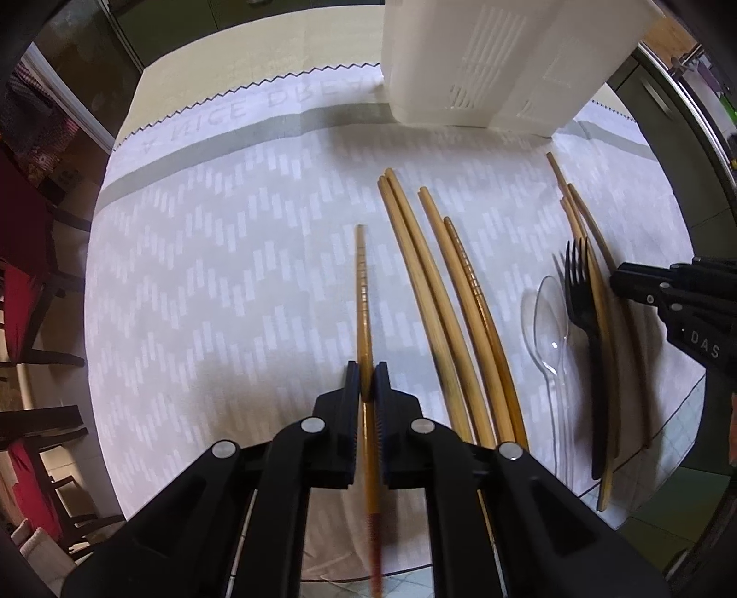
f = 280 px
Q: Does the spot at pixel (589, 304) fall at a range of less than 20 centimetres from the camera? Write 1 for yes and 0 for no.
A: 1
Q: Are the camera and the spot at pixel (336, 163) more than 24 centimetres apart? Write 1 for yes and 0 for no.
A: 0
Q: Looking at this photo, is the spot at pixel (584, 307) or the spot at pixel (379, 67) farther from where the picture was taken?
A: The spot at pixel (379, 67).
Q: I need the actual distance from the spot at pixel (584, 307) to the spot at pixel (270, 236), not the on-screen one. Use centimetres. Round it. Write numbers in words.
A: Nineteen centimetres.
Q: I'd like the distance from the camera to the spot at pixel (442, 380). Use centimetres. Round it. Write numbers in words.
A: Thirteen centimetres.
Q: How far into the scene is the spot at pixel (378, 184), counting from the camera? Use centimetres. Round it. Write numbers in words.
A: Fourteen centimetres.
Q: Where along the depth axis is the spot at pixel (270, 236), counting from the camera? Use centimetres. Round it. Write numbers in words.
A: Fourteen centimetres.
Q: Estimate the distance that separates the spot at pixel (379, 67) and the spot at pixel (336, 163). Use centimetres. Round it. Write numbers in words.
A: Eleven centimetres.
